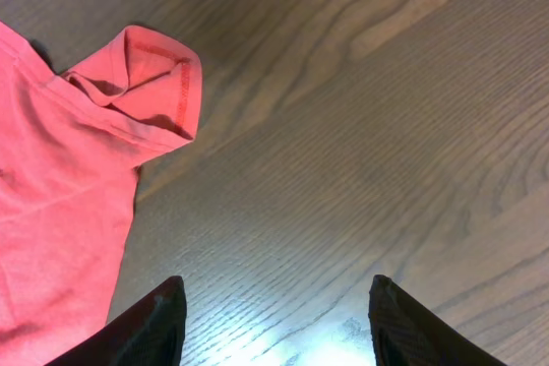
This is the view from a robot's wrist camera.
<question>how far do the fingers have to go forward to get to the T-shirt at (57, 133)</question>
<answer>Looks like 183 mm.</answer>
<question>Left or right of the gripper: the T-shirt?</question>
<answer>left</answer>
